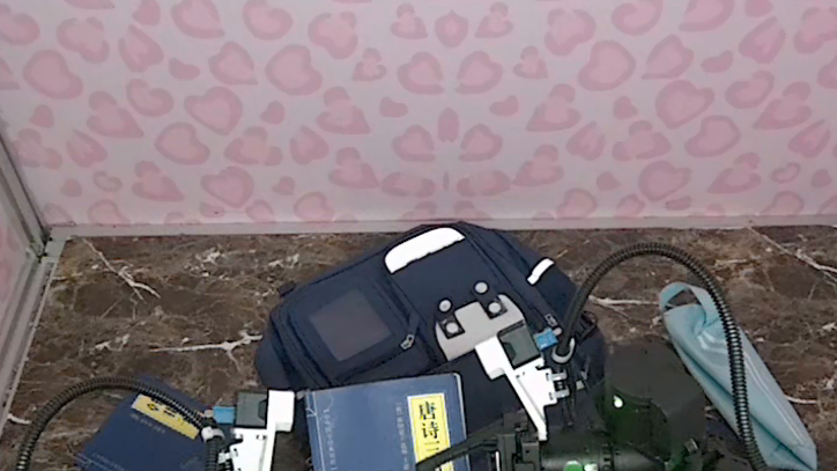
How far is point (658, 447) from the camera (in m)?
0.639
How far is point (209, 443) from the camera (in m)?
0.663
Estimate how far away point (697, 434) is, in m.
0.641
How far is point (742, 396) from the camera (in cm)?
61.3
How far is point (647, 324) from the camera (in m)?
1.119
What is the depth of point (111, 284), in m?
1.177
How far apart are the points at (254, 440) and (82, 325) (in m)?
0.548
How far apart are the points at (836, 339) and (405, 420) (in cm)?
67.3
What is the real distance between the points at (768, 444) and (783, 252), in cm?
34.8
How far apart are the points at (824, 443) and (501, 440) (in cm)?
52.4
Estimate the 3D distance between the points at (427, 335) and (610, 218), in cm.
38.6
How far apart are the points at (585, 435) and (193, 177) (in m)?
0.732
